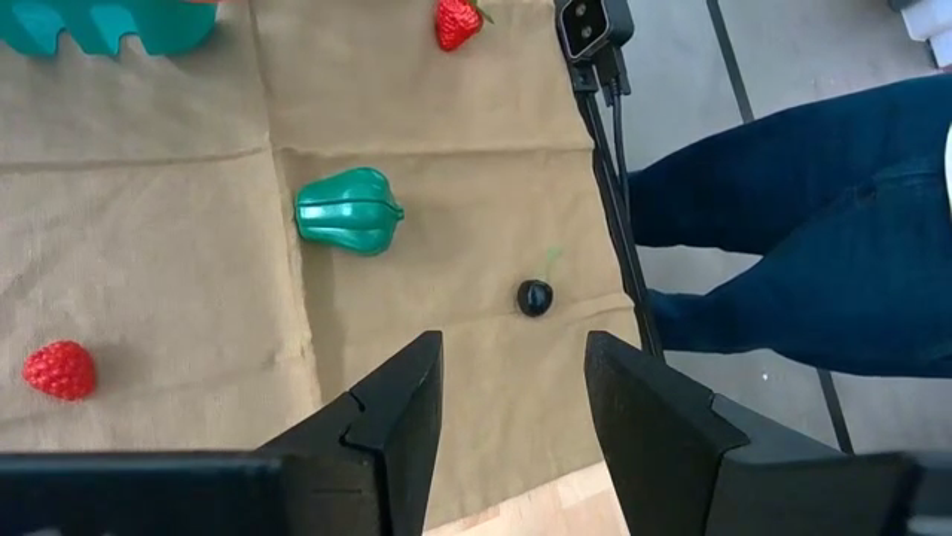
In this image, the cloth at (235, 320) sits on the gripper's left.
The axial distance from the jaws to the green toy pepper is 16.0 centimetres.
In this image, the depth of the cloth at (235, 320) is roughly 25.4 centimetres.
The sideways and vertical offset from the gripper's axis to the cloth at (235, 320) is 14.0 centimetres left and 5.5 centimetres down.
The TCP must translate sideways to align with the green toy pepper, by 8.1 centimetres left.
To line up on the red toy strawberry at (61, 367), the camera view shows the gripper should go down.
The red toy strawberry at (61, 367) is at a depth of 20.9 centimetres.
